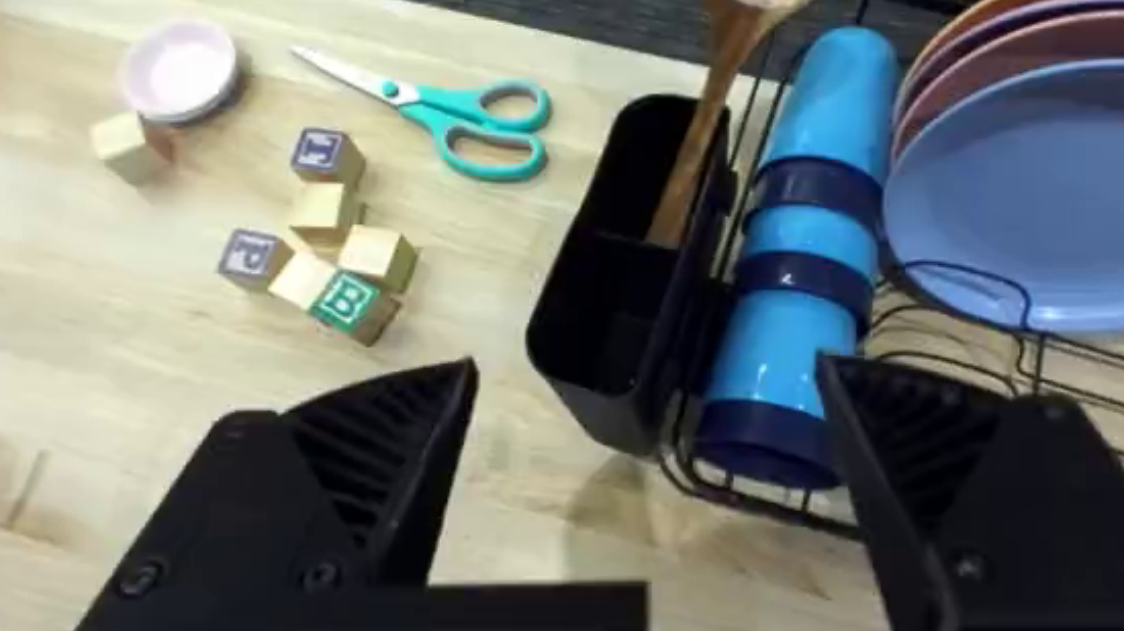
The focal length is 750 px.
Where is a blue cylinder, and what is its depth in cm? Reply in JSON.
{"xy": [806, 264], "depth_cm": 36.3}
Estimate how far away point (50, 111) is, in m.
0.52
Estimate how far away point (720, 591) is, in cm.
39.7
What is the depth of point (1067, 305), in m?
0.41
